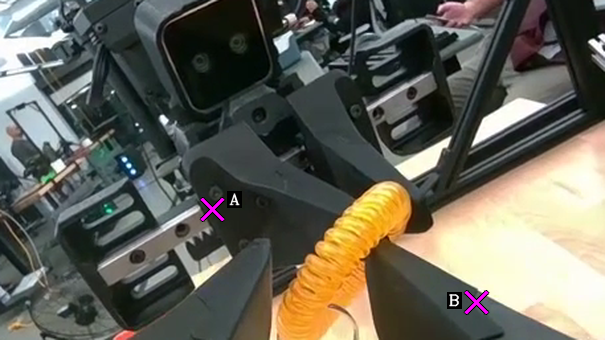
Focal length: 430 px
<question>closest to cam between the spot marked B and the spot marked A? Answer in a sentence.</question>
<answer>In the comparison between the spot marked B and the spot marked A, the closer to the camera is the spot marked B.</answer>
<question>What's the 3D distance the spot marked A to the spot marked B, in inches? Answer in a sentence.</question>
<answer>The distance of the spot marked A from the spot marked B is about 4.5 inches.</answer>
